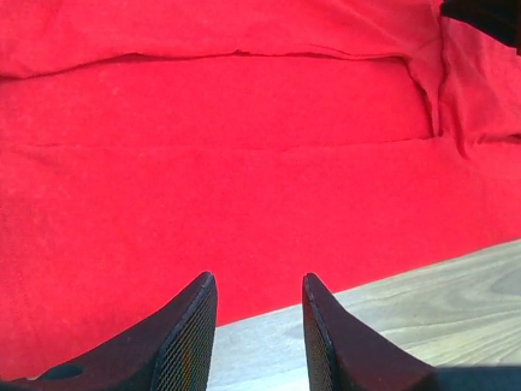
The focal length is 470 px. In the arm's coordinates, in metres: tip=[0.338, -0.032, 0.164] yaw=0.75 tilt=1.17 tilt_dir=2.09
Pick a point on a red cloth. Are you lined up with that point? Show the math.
Red cloth: pixel (165, 107)
Where the gripper would land if lowered straight down: (146, 309)
Offset right in the image: about 0.003 m
Offset up in the image: about 0.127 m
Image right, in the arm's axes = (cos(yaw), sin(yaw)) = (cos(0.75), sin(0.75)) = (0.732, 0.682)
Image up, in the arm's axes = (-sin(yaw), cos(yaw)) = (-0.682, 0.732)
Move = offset right * image right + offset up * image up = 0.003 * (0.732, 0.682) + 0.127 * (-0.682, 0.732) = (-0.084, 0.095) m
Goal = tip + move = (0.338, -0.032) + (-0.084, 0.095) = (0.254, 0.063) m
Distance to move = sqrt((-0.084)^2 + 0.095^2) = 0.127 m
Lined up (within 0.02 m)? 0.127 >= 0.02, so no
